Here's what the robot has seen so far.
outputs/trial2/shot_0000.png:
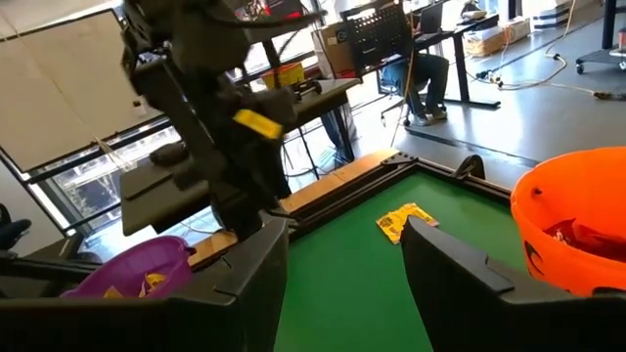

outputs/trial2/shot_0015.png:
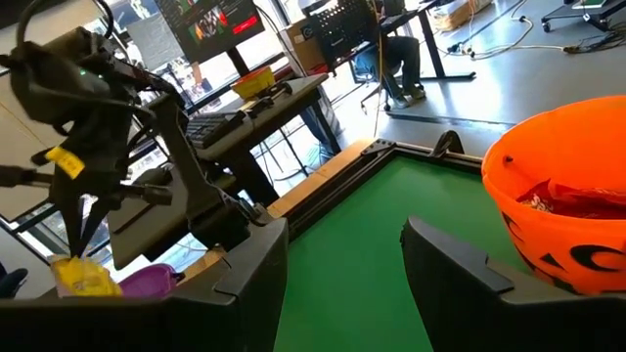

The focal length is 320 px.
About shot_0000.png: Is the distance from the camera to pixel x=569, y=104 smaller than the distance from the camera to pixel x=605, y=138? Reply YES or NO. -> NO.
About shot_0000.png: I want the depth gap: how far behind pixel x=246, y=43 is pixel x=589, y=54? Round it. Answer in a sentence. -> Along the optical axis, pixel x=589, y=54 is offset behind pixel x=246, y=43 by 272 cm.
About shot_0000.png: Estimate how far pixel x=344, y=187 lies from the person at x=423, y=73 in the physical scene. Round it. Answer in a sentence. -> Between the person at x=423, y=73 and pixel x=344, y=187, the distance is 262 cm.
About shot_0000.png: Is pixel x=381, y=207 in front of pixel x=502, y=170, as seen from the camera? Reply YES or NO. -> YES.
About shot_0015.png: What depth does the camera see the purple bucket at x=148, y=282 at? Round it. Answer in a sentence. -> The purple bucket at x=148, y=282 has a depth from the camera of 48 cm.
